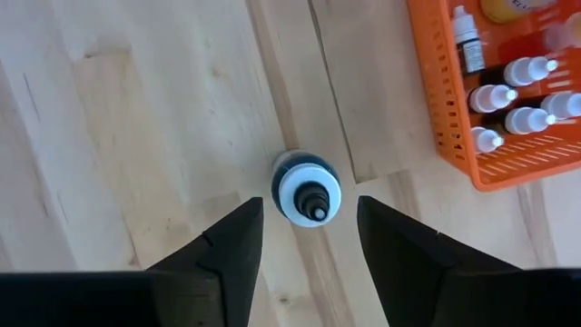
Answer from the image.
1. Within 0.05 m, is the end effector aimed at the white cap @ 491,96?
No.
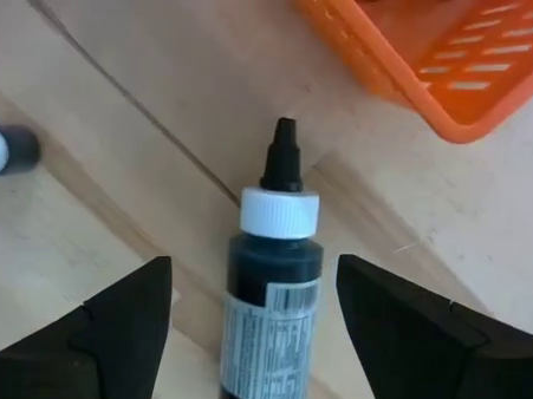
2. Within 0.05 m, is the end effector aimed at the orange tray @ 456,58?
No.
